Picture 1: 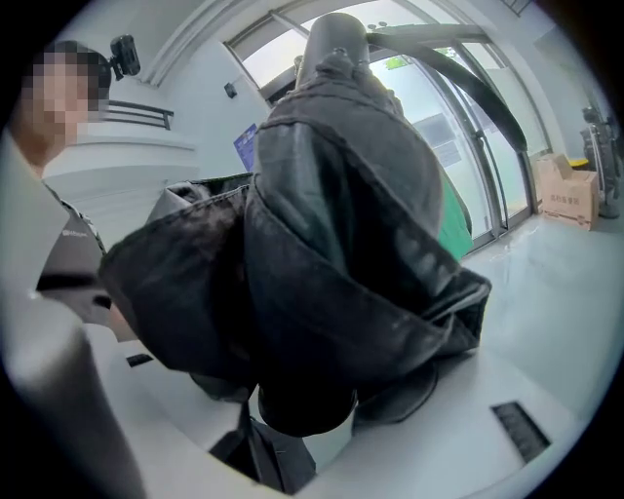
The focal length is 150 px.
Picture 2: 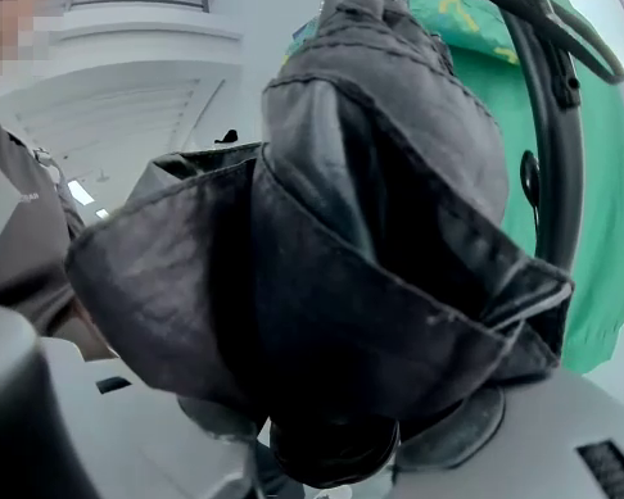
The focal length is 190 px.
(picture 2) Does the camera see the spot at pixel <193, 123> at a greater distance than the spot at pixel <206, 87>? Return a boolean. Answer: True
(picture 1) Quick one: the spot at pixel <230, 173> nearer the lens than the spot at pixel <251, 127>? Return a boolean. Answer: False
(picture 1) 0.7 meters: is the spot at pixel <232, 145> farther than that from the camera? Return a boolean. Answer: True
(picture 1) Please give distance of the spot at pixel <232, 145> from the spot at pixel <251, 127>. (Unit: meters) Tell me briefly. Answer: It comes to 0.29 meters.
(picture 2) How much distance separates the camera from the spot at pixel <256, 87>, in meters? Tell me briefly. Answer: That's 1.35 meters.
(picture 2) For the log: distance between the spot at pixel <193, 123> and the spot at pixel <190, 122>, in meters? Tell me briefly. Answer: The distance is about 0.06 meters.
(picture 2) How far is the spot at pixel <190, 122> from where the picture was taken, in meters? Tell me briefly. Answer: The spot at pixel <190, 122> sits about 2.11 meters away.
